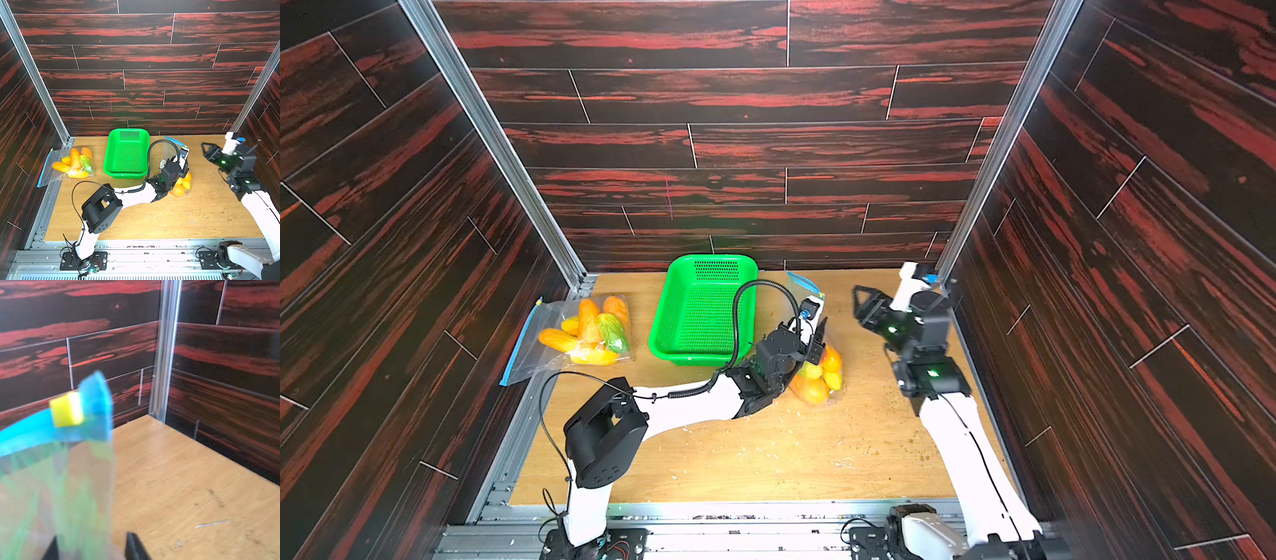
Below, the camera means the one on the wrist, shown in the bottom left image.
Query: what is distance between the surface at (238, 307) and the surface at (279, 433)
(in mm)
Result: About 239 mm
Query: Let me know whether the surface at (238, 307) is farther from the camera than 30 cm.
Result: Yes
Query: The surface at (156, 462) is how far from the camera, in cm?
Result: About 48.9 cm
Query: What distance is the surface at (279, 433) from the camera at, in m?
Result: About 0.462 m
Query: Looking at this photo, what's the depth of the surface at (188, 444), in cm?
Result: About 55.6 cm
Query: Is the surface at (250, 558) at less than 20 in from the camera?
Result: Yes
